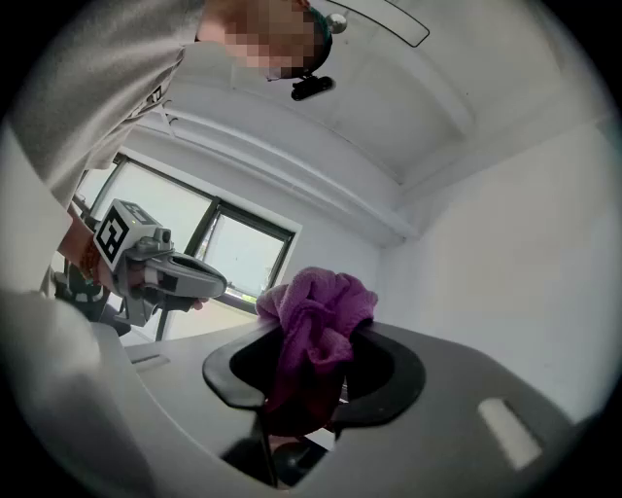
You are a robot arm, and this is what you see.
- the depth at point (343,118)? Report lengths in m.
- ~1.4 meters.
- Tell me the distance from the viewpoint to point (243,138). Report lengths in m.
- ~1.0 meters.
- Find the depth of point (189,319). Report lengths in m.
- ~1.1 meters.
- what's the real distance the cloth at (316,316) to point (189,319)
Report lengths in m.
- ~1.8 meters.
